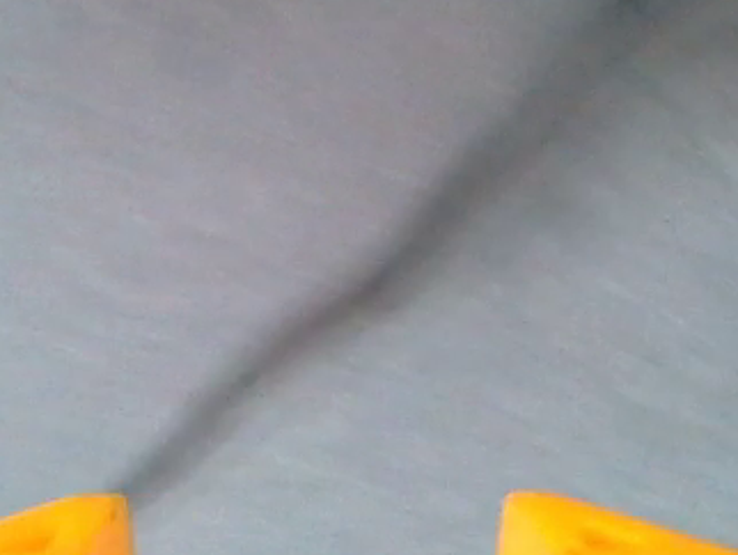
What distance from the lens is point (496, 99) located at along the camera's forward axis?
138 millimetres

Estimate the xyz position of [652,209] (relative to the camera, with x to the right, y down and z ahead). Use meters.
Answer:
(0.043, -0.011, 0.141)

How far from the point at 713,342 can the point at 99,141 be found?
0.361 ft

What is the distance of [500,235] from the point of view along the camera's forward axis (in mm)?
148

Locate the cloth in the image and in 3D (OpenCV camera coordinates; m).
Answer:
[143,67], at (-0.039, -0.036, 0.150)

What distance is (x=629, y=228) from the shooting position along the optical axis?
14.3 centimetres

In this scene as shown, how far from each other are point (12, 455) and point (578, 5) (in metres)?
0.15

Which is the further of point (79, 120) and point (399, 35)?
point (79, 120)

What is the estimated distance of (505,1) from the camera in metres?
0.13

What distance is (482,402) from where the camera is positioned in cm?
16.3

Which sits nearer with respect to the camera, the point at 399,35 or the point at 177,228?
the point at 399,35

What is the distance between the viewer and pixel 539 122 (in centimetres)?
13.8

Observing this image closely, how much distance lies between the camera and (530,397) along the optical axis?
0.16 meters

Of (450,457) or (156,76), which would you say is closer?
(156,76)

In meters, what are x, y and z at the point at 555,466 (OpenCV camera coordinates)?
(0.033, 0.033, 0.166)

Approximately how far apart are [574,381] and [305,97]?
0.07 metres

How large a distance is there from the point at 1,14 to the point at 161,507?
107 mm

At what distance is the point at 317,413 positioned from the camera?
0.17 meters
